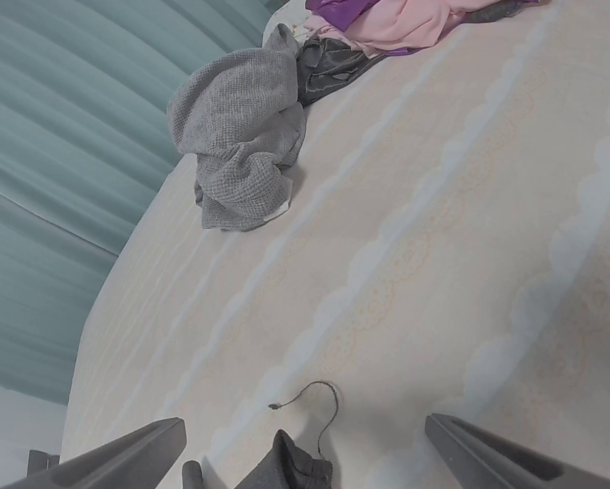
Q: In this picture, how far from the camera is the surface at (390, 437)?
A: 83 millimeters from the camera.
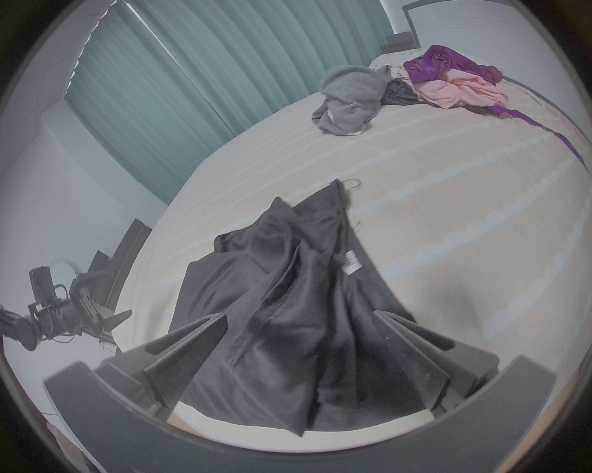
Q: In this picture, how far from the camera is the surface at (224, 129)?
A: 1279 millimeters from the camera.
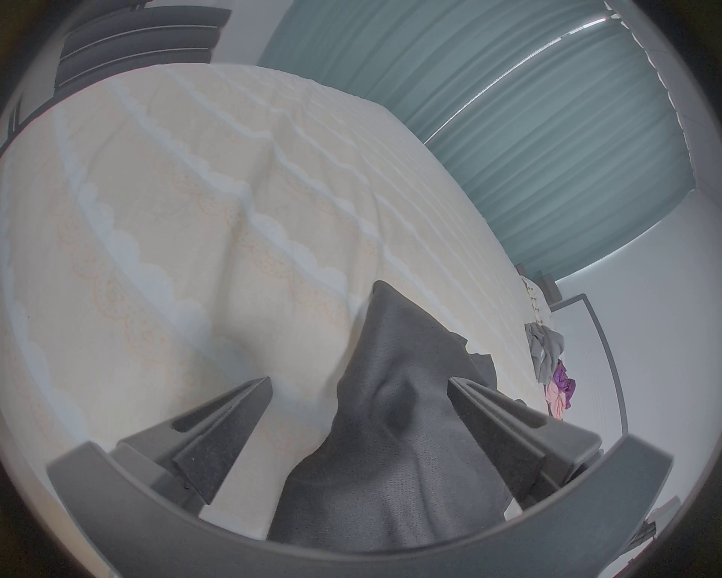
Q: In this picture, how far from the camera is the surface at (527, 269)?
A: 1478 millimeters from the camera.
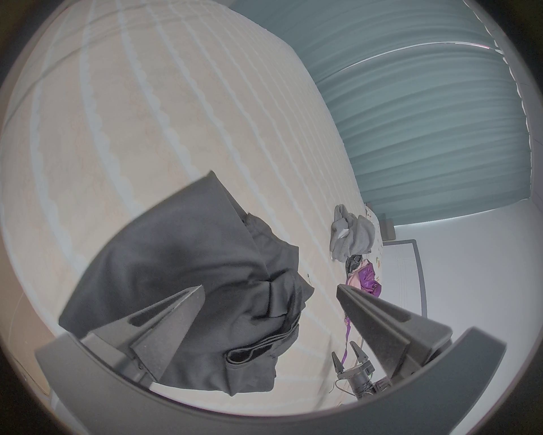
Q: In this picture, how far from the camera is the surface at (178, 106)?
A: 147 millimeters from the camera.
